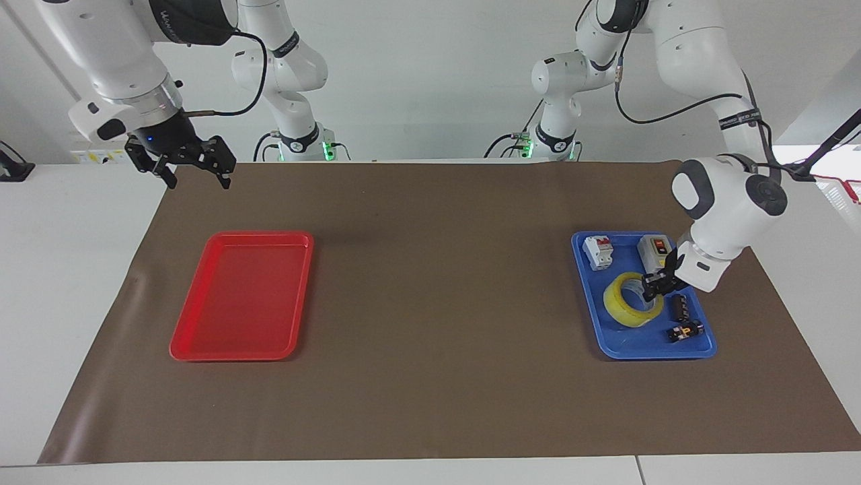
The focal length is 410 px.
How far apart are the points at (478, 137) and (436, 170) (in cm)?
80.6
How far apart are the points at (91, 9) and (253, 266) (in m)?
0.665
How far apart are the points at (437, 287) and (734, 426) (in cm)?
67.0
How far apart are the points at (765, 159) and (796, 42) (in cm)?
143.9
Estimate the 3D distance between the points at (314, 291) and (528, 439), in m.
0.568
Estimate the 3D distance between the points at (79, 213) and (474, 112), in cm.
145.7
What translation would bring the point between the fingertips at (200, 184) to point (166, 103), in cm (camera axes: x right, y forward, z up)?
4.7, -16.5, 8.5
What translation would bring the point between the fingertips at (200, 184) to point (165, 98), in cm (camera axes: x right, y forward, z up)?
4.8, -16.9, 8.9
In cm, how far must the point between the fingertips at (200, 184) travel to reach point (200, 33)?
27.4
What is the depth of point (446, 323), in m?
0.944
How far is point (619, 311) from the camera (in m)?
0.886
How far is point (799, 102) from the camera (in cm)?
190.2
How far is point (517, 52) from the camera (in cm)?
162.7
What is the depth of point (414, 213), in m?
1.135
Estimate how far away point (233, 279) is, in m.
0.999
